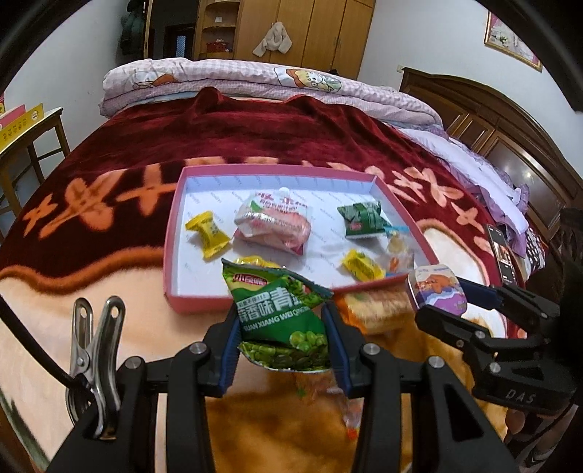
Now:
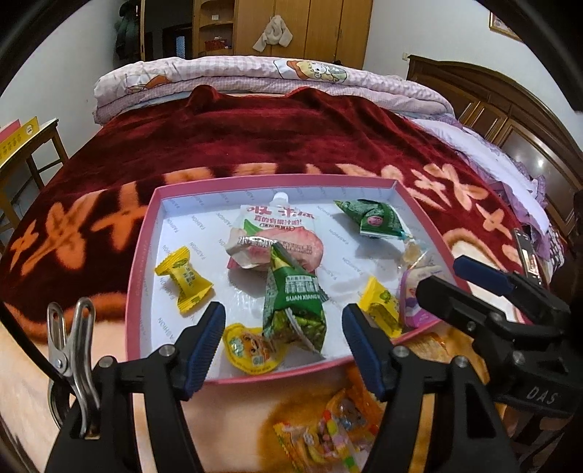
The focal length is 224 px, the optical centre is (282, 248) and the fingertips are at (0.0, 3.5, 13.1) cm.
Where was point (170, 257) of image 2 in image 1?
[197, 217]
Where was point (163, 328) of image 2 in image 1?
[188, 270]
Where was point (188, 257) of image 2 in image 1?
[212, 217]
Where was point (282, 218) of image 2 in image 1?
[281, 204]
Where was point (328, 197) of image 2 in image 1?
[319, 186]
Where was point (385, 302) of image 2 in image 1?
[360, 257]
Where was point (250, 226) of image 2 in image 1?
[255, 206]
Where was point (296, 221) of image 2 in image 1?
[292, 207]
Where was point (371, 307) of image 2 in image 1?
[351, 260]
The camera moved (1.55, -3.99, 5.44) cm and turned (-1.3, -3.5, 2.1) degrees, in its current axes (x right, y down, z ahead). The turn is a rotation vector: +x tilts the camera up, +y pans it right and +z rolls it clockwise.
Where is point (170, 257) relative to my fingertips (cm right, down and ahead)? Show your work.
Match in image 1: (197, 217)
Lens distortion: too large to triangulate
Depth ≈ 15.7 cm
Right of the camera ≈ -8.6 cm
Down from the camera ≈ 0.7 cm
Offset = (right, down, depth) − fingertips = (-8.6, 0.7, 15.7) − (0.0, 3.5, 13.1) = (-8.6, -2.8, 2.6) cm
Between the fingers? no
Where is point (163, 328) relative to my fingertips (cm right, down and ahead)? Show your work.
Match in image 1: (188, 270)
Lens distortion: too large to triangulate
Depth ≈ 13.9 cm
Right of the camera ≈ -8.7 cm
Down from the camera ≈ 5.8 cm
Offset = (right, down, depth) − fingertips = (-8.7, 5.8, 13.9) − (0.0, 3.5, 13.1) = (-8.7, 2.3, 0.8) cm
Between the fingers? no
